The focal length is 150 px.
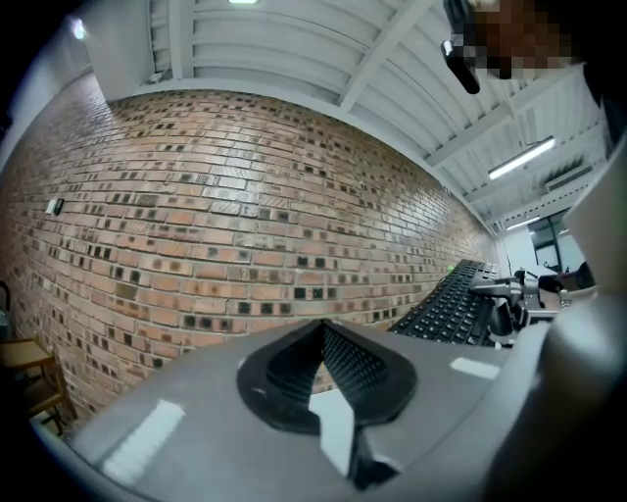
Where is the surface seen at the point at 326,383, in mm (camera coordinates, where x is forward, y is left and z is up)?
(477, -39, -554)

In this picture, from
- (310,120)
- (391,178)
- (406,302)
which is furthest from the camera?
(391,178)

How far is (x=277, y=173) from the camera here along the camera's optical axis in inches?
24.97

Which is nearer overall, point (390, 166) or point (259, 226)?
point (259, 226)

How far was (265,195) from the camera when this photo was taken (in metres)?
0.584

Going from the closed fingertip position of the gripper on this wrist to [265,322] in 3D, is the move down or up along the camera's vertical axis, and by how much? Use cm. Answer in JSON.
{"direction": "down", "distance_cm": 20.4}

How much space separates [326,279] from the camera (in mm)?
597

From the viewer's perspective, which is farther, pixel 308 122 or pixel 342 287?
pixel 308 122

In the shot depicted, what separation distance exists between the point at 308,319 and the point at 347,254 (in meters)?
0.327

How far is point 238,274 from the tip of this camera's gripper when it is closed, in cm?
46.1

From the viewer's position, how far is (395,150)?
1216 millimetres

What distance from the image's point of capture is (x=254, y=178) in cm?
58.2

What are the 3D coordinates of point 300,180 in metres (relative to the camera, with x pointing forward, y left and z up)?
(0.670, 0.080, 0.323)

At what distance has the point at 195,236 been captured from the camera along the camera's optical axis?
441 mm

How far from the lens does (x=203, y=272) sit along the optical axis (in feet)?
1.402

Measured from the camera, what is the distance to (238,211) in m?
0.525

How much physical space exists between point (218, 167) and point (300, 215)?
16.77 inches

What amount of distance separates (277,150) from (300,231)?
0.460 metres

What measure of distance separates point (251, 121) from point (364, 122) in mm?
1101

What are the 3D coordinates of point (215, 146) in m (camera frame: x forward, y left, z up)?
(0.543, 0.489, 0.488)

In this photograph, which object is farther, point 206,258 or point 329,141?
point 329,141

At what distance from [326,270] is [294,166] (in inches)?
20.84

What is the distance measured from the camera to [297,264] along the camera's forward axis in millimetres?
566

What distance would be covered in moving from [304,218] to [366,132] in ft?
3.685

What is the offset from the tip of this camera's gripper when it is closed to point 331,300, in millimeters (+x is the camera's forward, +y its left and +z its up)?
(472, -51, -161)

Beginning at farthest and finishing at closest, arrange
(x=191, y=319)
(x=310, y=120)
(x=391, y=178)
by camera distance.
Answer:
(x=391, y=178) > (x=310, y=120) > (x=191, y=319)

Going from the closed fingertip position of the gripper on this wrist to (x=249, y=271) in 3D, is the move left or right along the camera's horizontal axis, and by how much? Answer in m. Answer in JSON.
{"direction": "left", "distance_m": 0.246}
